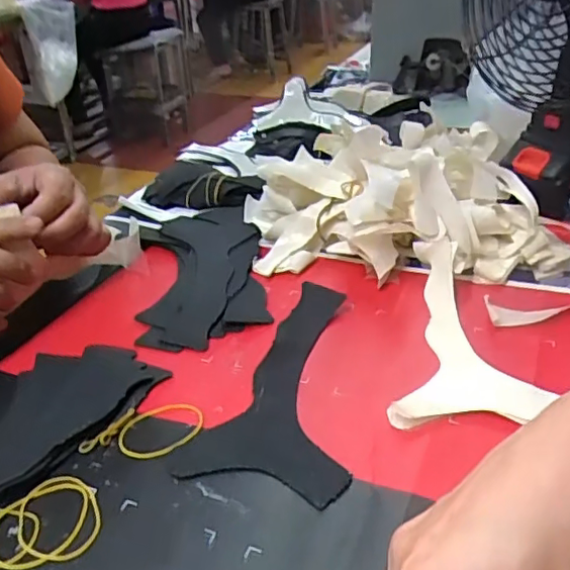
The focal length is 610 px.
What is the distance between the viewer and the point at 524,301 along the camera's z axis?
1.479 feet

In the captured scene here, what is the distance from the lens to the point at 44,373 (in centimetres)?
40.8

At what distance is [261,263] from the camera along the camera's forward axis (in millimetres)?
516

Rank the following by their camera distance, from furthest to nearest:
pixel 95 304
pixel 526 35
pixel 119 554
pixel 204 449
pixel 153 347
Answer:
1. pixel 526 35
2. pixel 95 304
3. pixel 153 347
4. pixel 204 449
5. pixel 119 554

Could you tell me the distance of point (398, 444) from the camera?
34.4 cm

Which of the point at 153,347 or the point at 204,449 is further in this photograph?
the point at 153,347

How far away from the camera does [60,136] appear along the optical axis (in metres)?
2.736

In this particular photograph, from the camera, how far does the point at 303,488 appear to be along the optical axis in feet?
1.034

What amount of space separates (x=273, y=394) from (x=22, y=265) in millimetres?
200

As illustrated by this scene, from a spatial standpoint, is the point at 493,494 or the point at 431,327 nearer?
the point at 493,494

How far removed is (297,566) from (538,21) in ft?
1.546

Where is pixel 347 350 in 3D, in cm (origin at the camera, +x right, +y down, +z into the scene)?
(4.2, 4.4, 41.2)

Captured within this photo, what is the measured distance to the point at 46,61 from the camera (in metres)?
2.559

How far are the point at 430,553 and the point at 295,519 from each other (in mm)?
110

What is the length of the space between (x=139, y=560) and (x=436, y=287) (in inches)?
11.05

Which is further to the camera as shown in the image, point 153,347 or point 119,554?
point 153,347

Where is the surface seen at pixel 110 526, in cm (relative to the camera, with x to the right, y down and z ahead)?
(-8.6, 12.0, 30.1)

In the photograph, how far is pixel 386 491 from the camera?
313 millimetres

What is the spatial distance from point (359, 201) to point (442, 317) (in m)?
0.124

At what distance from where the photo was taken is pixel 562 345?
0.412 metres

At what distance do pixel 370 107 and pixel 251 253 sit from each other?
15.86 inches

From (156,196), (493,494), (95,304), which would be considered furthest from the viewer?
(156,196)

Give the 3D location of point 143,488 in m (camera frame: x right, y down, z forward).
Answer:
(-0.075, 0.107, 0.319)
